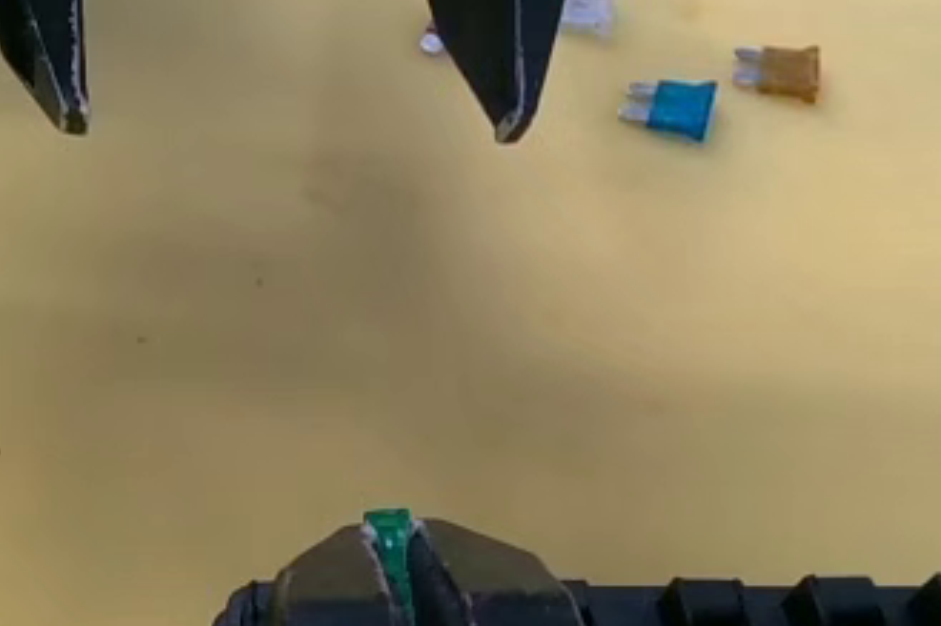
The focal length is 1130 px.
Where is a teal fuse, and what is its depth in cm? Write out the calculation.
Location: (676, 110)
Edge pixels: (628, 95), (709, 113)
Span in the image = sqrt((709 - 628)**2 + (113 - 95)**2) = 83 px
True span ~ 1.9 cm
Depth = focal length * true span / span in the image = 1130 * 1.9 / 83 = 25.9 cm
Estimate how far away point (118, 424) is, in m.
0.181
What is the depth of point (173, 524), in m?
0.168
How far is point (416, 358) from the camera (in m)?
0.196
